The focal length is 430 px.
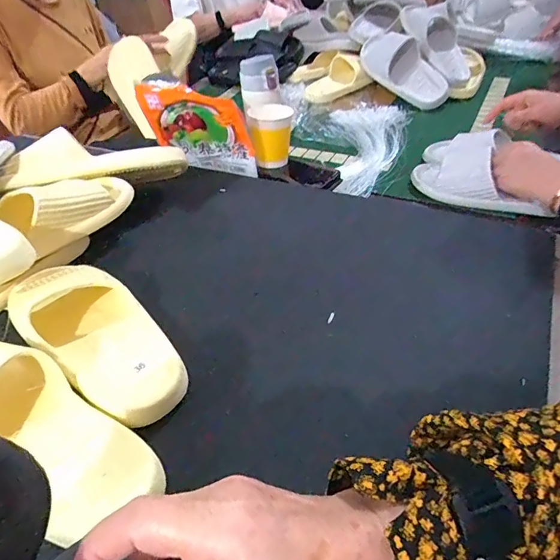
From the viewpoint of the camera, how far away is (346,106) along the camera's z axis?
1.154 metres

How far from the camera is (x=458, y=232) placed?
489mm

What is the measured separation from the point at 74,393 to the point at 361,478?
0.844 feet

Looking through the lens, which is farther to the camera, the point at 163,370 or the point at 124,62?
the point at 124,62

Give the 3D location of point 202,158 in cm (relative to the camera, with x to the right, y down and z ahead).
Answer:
(-13.0, -20.4, 73.0)

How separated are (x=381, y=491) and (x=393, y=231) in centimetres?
39.1

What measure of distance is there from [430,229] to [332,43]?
1.027m

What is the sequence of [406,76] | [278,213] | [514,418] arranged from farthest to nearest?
[406,76] > [278,213] > [514,418]

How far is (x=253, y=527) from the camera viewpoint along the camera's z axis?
0.172 meters

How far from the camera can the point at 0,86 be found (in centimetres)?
99.1

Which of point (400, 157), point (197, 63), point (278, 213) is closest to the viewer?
point (278, 213)

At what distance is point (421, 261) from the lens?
52.1cm

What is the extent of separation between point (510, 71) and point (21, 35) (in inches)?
54.14

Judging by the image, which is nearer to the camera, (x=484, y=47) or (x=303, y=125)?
(x=303, y=125)

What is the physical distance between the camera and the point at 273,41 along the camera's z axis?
4.234 ft

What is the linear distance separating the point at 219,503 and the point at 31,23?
3.976ft

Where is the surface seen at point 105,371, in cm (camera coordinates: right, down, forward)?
(-15.3, 8.0, 38.0)

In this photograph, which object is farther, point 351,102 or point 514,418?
point 351,102

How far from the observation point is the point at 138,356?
39.0cm

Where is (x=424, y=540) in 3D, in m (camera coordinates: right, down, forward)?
(0.065, 0.116, 0.193)

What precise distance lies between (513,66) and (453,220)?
1175mm

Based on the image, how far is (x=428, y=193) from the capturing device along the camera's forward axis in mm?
768

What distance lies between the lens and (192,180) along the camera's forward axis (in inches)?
24.42
